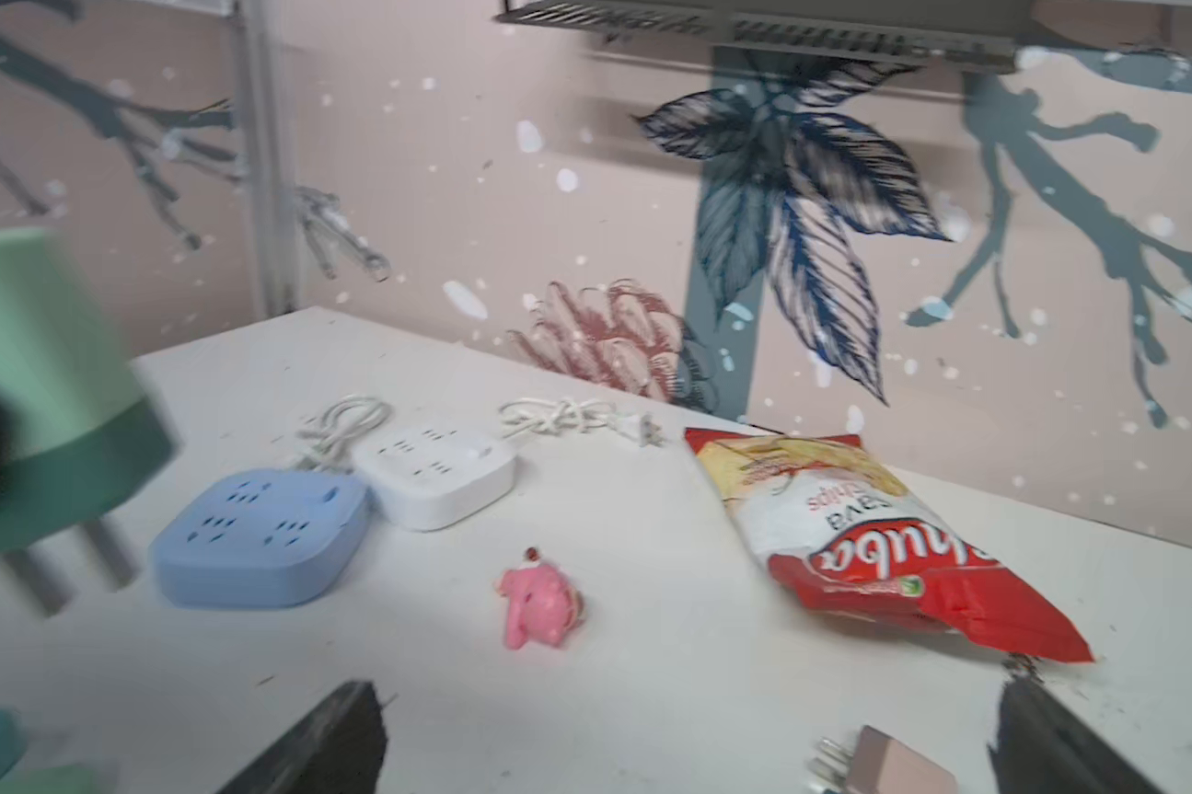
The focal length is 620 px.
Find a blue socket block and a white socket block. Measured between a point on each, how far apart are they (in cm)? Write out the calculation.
Blue socket block: at (260, 532), depth ≈ 37.3 cm
White socket block: at (435, 477), depth ≈ 44.6 cm
Gap in the image plane ≈ 7.8 cm
Depth gap = 44.6 - 37.3 = 7.3 cm
Straight-line distance = sqrt(gap in the image plane^2 + depth gap^2) = sqrt(7.8^2 + 7.3^2) = 10.7 cm
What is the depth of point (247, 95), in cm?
73.7
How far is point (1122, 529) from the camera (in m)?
0.56
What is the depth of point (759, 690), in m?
0.35
